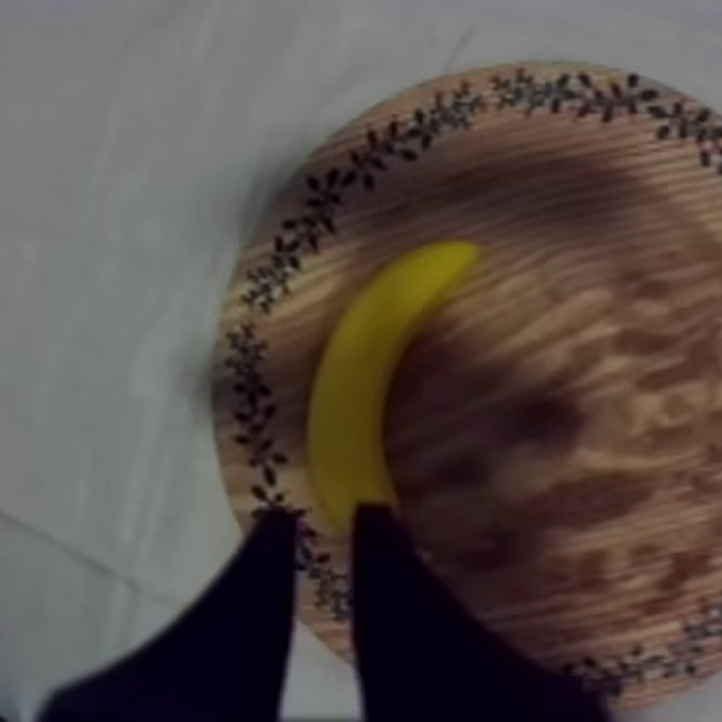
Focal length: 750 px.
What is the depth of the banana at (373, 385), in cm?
33.0
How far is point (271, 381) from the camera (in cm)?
35.1
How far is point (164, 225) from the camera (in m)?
0.37
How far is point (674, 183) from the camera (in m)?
0.30
